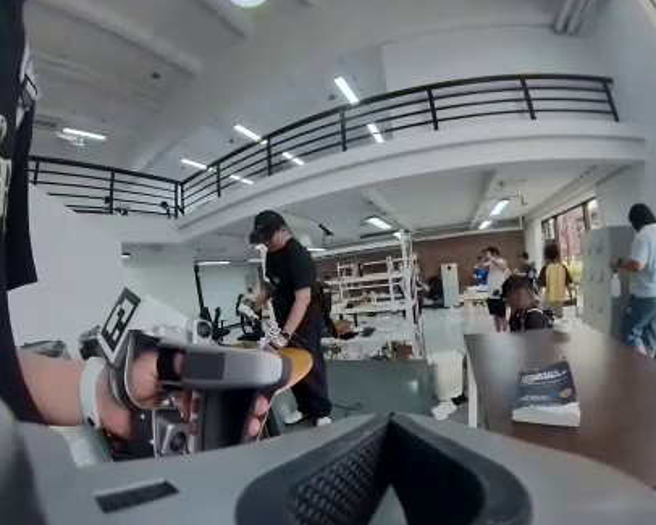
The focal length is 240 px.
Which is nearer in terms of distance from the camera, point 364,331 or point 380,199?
point 364,331

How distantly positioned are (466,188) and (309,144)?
2.866 m

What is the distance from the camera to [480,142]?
2405 millimetres

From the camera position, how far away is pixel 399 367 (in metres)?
2.755

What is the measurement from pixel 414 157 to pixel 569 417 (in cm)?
300.0

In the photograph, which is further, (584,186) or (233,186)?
(233,186)

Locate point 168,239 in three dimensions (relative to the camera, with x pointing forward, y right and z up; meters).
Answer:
(5.069, -3.387, 0.545)

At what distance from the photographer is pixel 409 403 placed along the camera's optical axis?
6.162 feet

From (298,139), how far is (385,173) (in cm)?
176.0

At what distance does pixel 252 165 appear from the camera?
14.338 ft

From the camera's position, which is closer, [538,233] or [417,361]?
[417,361]

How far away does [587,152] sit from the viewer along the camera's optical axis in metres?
1.767

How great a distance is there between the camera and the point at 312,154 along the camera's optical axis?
3853 mm

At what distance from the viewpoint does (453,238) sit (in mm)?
6056

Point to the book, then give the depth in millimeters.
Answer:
(546, 385), 467 millimeters

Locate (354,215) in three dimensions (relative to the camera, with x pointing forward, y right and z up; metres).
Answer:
(5.877, 0.612, 1.127)

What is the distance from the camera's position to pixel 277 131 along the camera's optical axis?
407.2cm

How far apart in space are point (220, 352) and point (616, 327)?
4.169 meters
